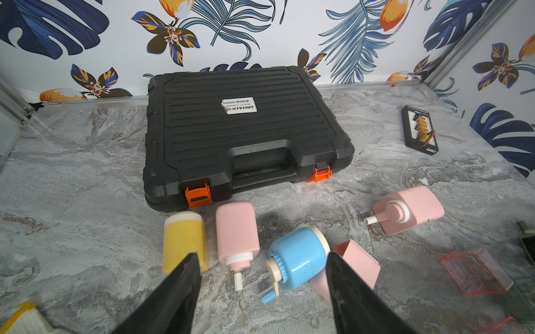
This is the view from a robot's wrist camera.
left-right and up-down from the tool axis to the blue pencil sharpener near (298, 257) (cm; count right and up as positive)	4, -12
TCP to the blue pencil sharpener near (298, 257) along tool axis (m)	0.09
